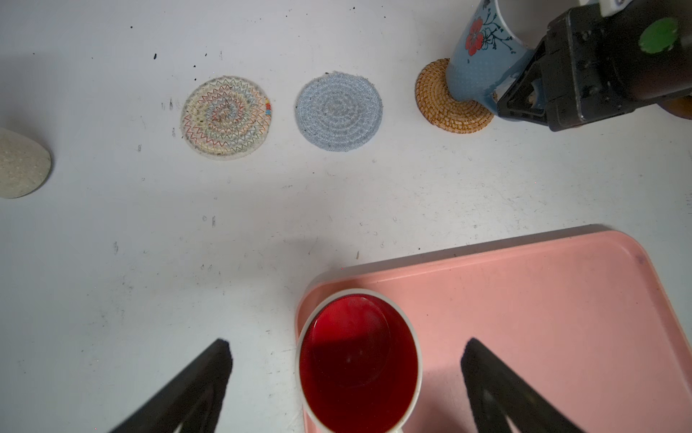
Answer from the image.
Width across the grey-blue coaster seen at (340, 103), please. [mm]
About 106 mm

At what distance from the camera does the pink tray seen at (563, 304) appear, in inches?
About 10.0 in

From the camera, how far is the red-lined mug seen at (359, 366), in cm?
About 22.4 cm

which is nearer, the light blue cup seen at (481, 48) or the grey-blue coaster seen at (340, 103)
The light blue cup

